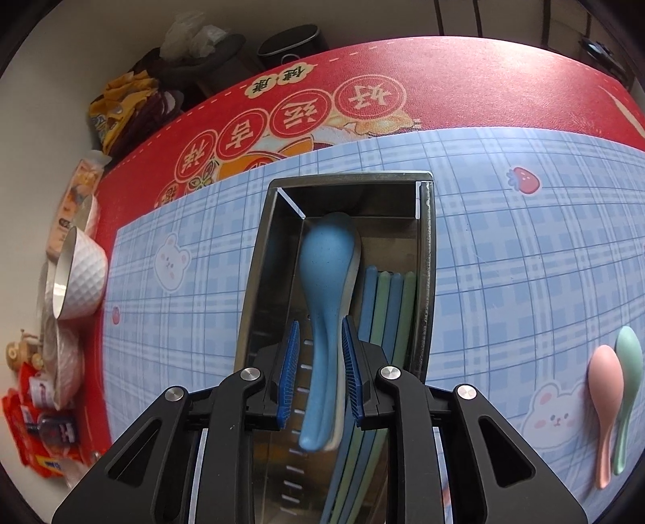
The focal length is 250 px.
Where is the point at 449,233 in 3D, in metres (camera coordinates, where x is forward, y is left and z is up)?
(0.143, -0.084, 0.022)

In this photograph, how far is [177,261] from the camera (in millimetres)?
219

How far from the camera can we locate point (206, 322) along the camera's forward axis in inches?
7.40

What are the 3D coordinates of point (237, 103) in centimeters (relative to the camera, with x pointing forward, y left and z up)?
(27.1, 10.8, 22.2)

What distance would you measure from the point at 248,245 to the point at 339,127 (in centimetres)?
13.1

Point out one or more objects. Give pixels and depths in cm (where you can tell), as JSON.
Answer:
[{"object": "blue spoon", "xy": [329, 261], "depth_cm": 13.9}, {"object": "green spoon", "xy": [629, 375]}, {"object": "blue plaid mat", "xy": [524, 257], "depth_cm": 12.0}, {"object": "pink spoon", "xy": [605, 387]}, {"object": "steel utensil box", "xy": [426, 257], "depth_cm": 10.6}]

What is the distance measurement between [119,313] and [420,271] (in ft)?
1.112

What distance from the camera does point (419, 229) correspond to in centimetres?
11.5

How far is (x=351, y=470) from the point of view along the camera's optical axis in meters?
0.117

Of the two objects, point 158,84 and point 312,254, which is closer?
point 312,254

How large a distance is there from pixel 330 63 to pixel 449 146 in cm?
20.3

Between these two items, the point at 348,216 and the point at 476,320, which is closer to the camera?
the point at 476,320

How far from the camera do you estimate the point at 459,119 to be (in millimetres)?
160

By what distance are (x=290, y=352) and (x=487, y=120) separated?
234 mm

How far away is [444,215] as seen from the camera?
147 millimetres

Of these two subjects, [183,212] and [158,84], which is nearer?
[183,212]

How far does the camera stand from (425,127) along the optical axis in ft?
0.555

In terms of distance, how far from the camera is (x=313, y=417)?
120 millimetres
